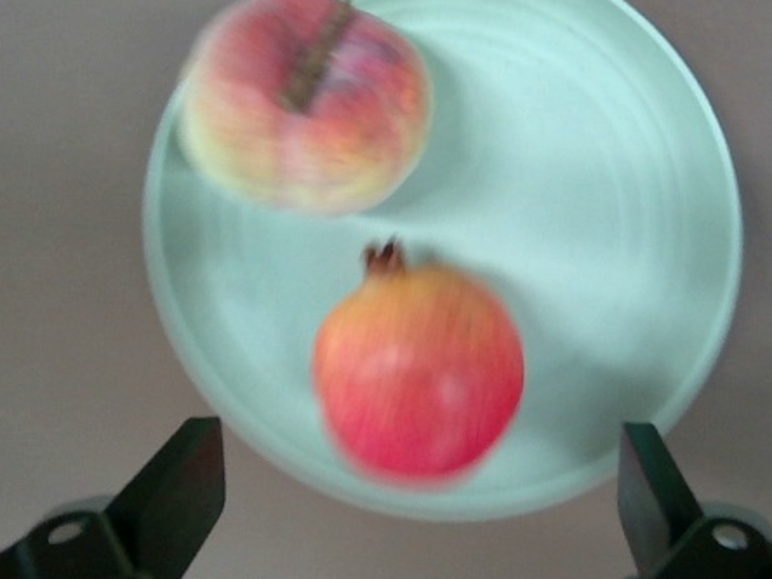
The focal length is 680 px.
(1) pointing line of jaws within 4 centimeters of the green plate at pixel (661, 207)
Solution: no
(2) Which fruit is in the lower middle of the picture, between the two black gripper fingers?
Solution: A pomegranate
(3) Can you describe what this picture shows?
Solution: A peach-like fruit with a brown stem and a red-orange pomegranate sit on a pale green plate on a greyish-brown surface, with two black gripper fingers at the bottom corners.
(4) gripper pushed 17 centimeters where it points... still short of the green plate at pixel (661, 207)?
Solution: no
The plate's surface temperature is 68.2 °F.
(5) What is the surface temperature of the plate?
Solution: 68.2 °F
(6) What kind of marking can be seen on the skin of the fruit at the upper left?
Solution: Blotches and faint streaks
